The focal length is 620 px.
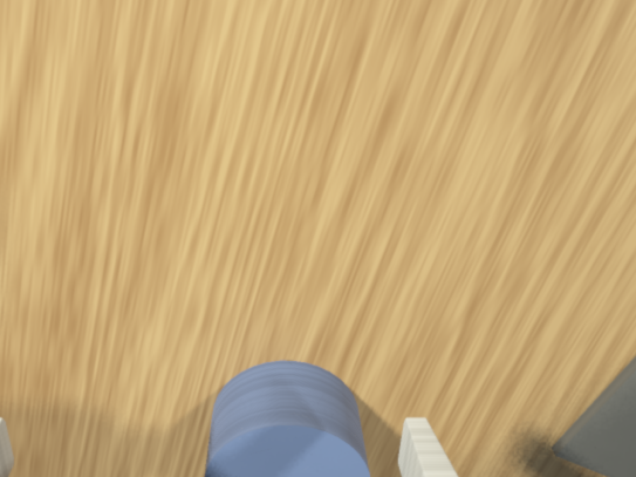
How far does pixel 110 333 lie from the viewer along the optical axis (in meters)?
0.20

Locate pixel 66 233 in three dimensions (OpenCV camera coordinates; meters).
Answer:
(-0.076, -0.001, 0.180)

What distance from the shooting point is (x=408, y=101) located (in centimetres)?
17.0

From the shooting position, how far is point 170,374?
0.20 m

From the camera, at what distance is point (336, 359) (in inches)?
8.11

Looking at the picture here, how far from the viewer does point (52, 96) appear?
0.16 meters

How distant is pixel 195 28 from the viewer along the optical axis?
158mm

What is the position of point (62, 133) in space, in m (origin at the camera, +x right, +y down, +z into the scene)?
(-0.071, -0.029, 0.167)

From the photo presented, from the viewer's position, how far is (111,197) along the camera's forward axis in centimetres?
17.6

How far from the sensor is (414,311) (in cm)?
20.0
